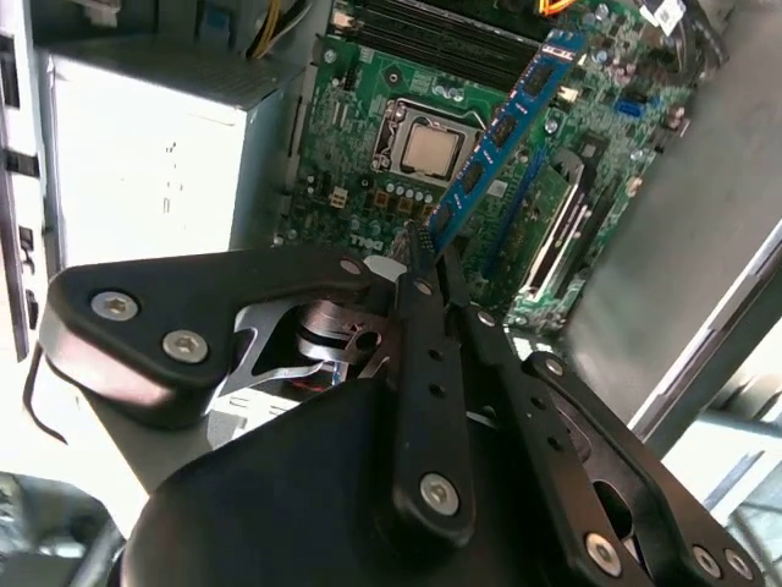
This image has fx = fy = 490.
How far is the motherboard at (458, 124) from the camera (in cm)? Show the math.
True size: about 24.9 cm
Edge pixels: (310, 73), (641, 188)
Size in the image = sqrt((641 - 310)^2 + (188 - 73)^2) = 350 px
Distance from the camera = focal length * true size / size in the image = 490 * 24.9 / 350 = 34.9 cm
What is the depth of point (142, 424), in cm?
7.3
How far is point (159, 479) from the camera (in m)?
0.067
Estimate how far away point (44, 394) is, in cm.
7.9
